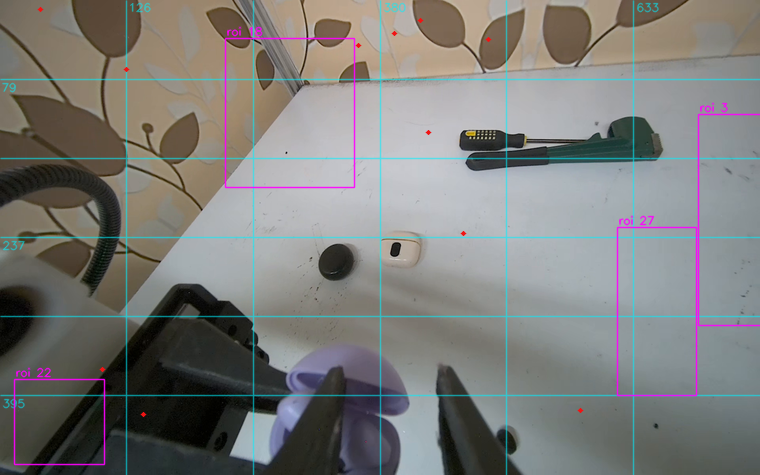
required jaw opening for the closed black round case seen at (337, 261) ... 4.9 cm
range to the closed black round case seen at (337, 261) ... 35.7 cm
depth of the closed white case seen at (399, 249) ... 33.5 cm
